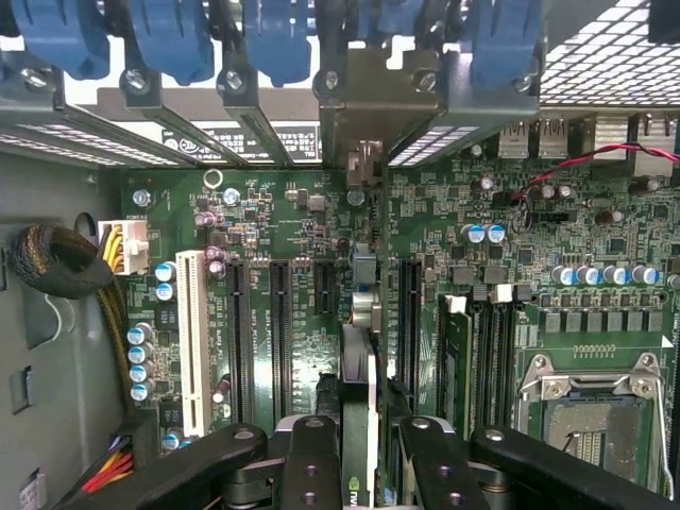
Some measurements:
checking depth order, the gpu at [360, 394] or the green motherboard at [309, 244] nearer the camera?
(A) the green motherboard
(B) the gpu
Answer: B
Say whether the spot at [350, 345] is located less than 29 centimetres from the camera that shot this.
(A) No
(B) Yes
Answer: B
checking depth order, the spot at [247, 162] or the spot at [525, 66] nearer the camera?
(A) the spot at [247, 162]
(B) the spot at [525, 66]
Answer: B
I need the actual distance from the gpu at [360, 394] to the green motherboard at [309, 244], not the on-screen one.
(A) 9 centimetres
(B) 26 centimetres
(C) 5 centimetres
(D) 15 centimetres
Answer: A
